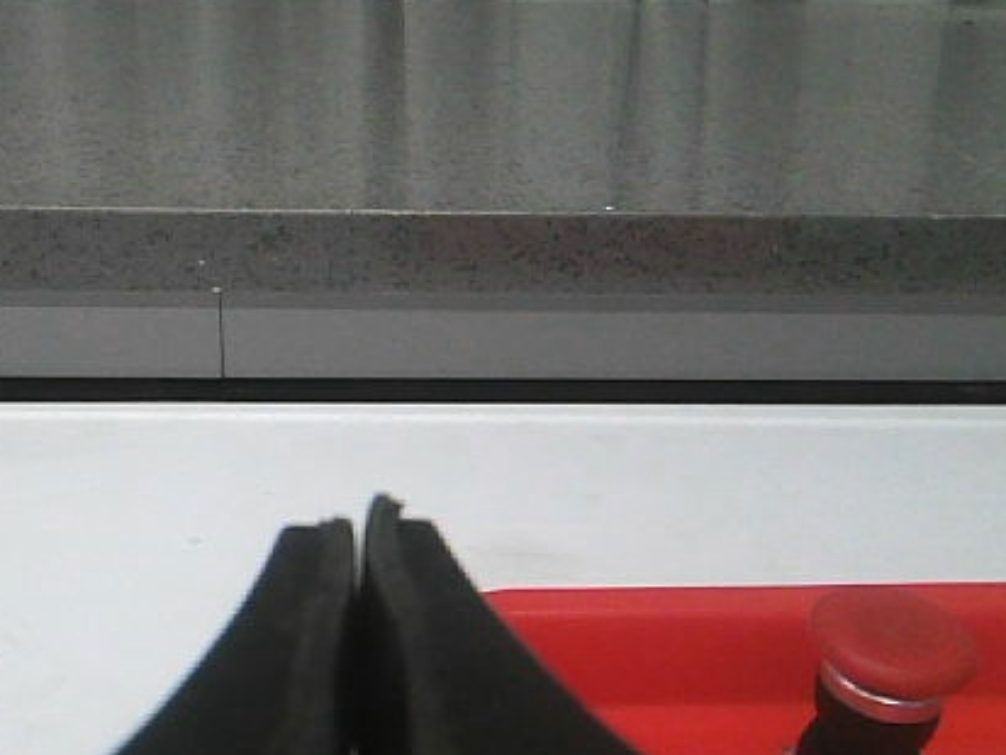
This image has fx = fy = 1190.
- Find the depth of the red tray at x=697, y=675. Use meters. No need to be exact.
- 0.38 m.
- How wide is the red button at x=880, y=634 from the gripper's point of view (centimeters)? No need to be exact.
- 4 cm.
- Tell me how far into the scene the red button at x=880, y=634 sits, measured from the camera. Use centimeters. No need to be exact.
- 29 cm.
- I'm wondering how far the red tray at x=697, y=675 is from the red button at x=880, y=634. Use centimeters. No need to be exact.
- 10 cm.
